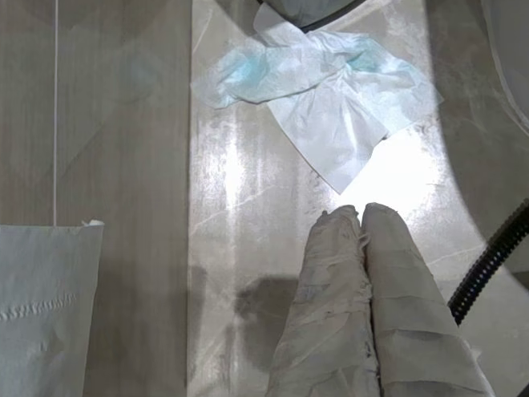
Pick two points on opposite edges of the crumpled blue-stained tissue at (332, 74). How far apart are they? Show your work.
Physical size ≈ 14.4 cm
Endpoints: (288, 138), (360, 34)
Apparent size = √((360 - 288)² + (138 - 34)²) = 126 px
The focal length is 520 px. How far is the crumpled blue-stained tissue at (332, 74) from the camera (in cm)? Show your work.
Depth = focal length · physical size / apparent size = 520 · 14.4 / 126 = 59.4 cm
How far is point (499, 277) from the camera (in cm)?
59.7
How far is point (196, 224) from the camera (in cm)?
60.8
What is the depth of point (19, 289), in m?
0.135
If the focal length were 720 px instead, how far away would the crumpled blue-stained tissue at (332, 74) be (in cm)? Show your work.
Depth = focal length · physical size / apparent size = 720 · 14.4 / 126 = 82.3 cm
